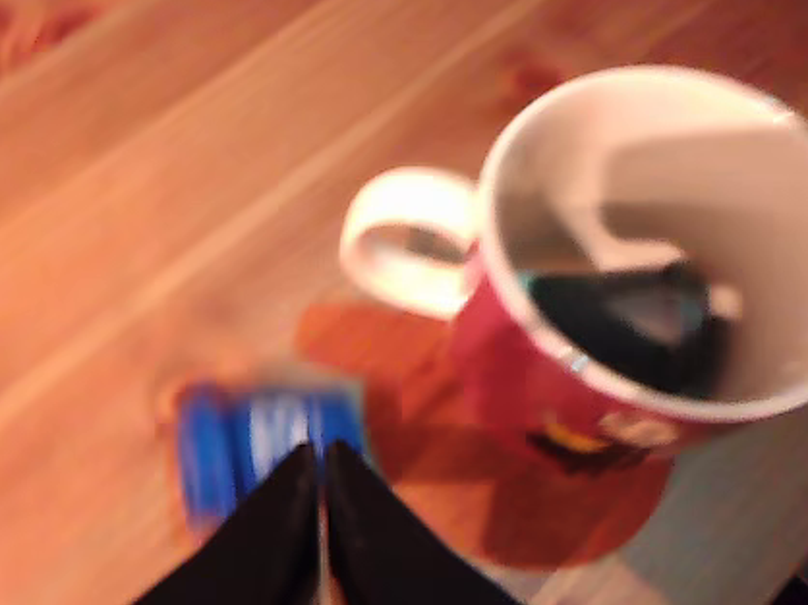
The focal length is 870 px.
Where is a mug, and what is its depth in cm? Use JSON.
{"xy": [636, 167], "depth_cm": 21.9}
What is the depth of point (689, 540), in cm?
23.4
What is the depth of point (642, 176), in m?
0.222
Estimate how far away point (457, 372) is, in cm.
24.7
